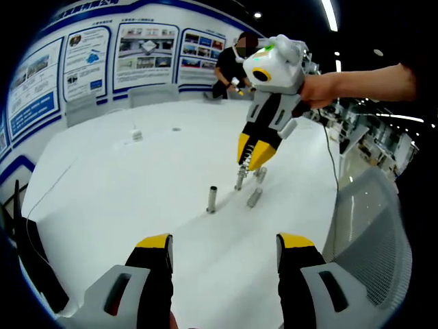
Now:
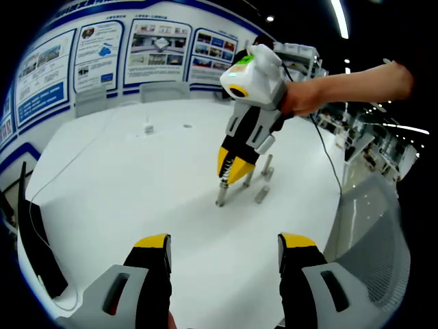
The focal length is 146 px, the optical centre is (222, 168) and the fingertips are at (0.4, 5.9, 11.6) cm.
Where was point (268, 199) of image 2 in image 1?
[262, 201]
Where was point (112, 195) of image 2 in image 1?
[104, 207]
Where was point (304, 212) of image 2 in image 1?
[301, 212]
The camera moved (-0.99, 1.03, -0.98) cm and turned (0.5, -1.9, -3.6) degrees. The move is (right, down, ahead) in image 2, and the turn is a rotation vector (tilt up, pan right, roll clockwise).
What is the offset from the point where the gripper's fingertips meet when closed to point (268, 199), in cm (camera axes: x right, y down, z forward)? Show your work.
Match in image 1: (262, 201)
Lens distortion: small
Without the rotation = (262, 201) rotated by (-0.5, 1.9, 3.6) degrees = (265, 205)
Shift in y = 205 - 199 = 6 px, too small to triangulate
Depth ≈ 30.3 cm
Right of the camera ≈ 10.1 cm
Down from the camera ≈ 6.9 cm
From the fingertips = (right, down, depth) - fingertips = (10.1, 6.9, 30.3) - (0.4, 5.9, 11.6) = (9.7, 1.0, 18.7) cm
Would the fingertips close on that exact spot? no
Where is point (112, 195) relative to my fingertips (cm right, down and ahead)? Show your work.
Match in image 1: (104, 207)
Lens distortion: too large to triangulate
Depth ≈ 22.6 cm
Right of the camera ≈ -21.9 cm
Down from the camera ≈ 5.5 cm
From the fingertips = (right, down, depth) - fingertips = (-21.9, 5.5, 22.6) - (0.4, 5.9, 11.6) = (-22.3, -0.4, 11.0) cm
Would the fingertips close on that exact spot? no
